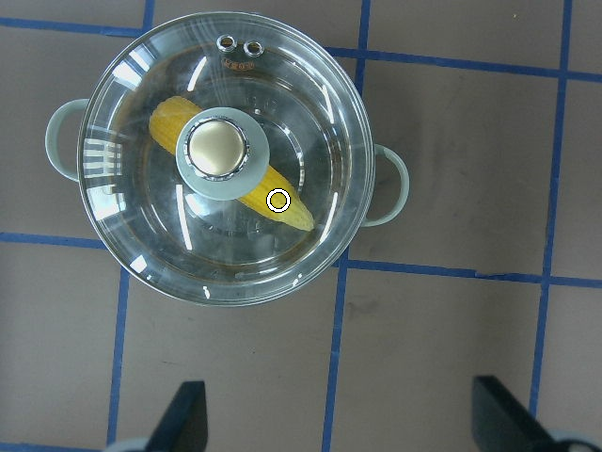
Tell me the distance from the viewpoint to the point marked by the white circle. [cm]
40.8
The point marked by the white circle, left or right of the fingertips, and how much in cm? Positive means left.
3.6
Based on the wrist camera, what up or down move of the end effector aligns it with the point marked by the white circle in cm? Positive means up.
5.9
